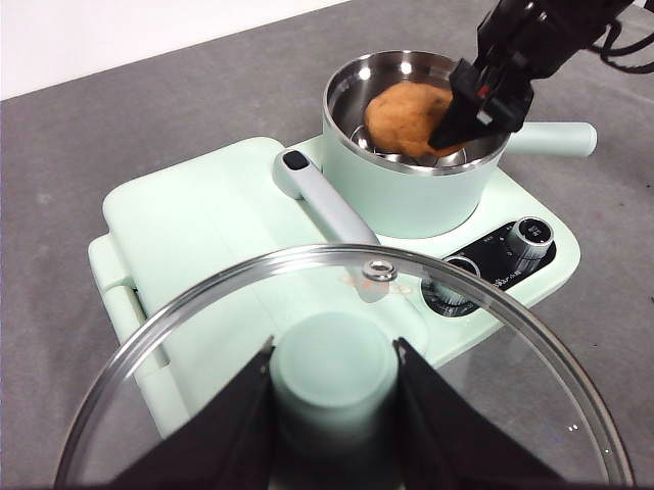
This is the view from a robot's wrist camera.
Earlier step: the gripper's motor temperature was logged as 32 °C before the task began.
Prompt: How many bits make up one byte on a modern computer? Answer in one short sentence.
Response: One byte is made up of eight bits.

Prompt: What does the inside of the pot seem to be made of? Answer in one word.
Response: Metal

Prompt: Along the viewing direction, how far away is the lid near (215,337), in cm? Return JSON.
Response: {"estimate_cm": 19.4}

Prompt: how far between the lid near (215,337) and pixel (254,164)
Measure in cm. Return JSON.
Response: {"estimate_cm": 24.7}

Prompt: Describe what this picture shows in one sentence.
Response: A gripper holds a clear lid by its knob near a pale green cooking appliance, while another black gripper reaches toward a brown item in a pot.

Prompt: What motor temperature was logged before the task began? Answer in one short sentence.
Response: The logged motor temperature was 32 °C.

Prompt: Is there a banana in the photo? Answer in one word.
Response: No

